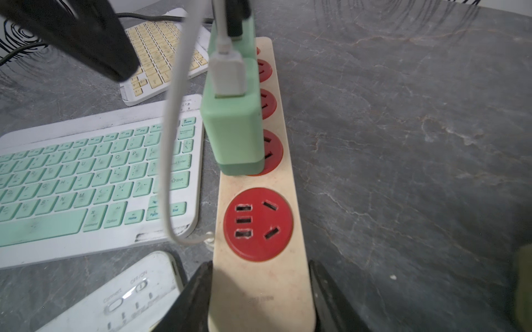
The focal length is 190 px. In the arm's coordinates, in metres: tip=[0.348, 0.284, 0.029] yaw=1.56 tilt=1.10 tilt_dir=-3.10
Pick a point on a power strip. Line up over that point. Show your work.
Power strip: pixel (261, 293)
Going straight down, the gripper lands at: (261, 271)
Offset right in the picture: about 0.001 m
Offset up in the picture: about -0.009 m
Picture right, in the arm's axes = (cos(yaw), sin(yaw)) = (cos(1.56), sin(1.56)) = (0.011, 1.000)
Picture up, in the arm's axes = (-sin(yaw), cos(yaw)) = (-1.000, 0.011)
Move = offset right * picture right + offset up * picture up = 0.001 * (0.011, 1.000) + (-0.009) * (-1.000, 0.011) = (0.009, 0.001) m
New position = tip + move = (0.348, 0.284) + (0.009, 0.001) = (0.357, 0.285) m
Length of the move = sqrt(0.009^2 + 0.001^2) = 0.009 m
Lined up to begin with (within 0.02 m)? 0.009 < 0.02, so yes
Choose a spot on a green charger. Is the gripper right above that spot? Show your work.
Green charger: pixel (231, 115)
Going straight down, the gripper lands at: (261, 271)
Offset right in the picture: about -0.007 m
Offset up in the picture: about 0.045 m
Picture right, in the arm's axes = (cos(yaw), sin(yaw)) = (cos(1.56), sin(1.56)) = (0.011, 1.000)
Picture up, in the arm's axes = (-sin(yaw), cos(yaw)) = (-1.000, 0.011)
Move = offset right * picture right + offset up * picture up = -0.007 * (0.011, 1.000) + 0.045 * (-1.000, 0.011) = (-0.045, -0.007) m
New position = tip + move = (0.348, 0.284) + (-0.045, -0.007) = (0.303, 0.277) m
Length of the move = sqrt((-0.045)^2 + (-0.007)^2) = 0.046 m
Lined up (within 0.02 m)? 0.046 >= 0.02, so no
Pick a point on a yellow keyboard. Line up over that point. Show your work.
Yellow keyboard: pixel (154, 37)
Going straight down, the gripper lands at: (261, 271)
Offset right in the picture: about -0.189 m
Offset up in the picture: about 0.336 m
Picture right, in the arm's axes = (cos(yaw), sin(yaw)) = (cos(1.56), sin(1.56)) = (0.011, 1.000)
Picture up, in the arm's axes = (-sin(yaw), cos(yaw)) = (-1.000, 0.011)
Move = offset right * picture right + offset up * picture up = -0.189 * (0.011, 1.000) + 0.336 * (-1.000, 0.011) = (-0.338, -0.185) m
New position = tip + move = (0.348, 0.284) + (-0.338, -0.185) = (0.010, 0.099) m
Length of the move = sqrt((-0.338)^2 + (-0.185)^2) = 0.385 m
Lined up to begin with (within 0.02 m)? 0.385 >= 0.02, so no
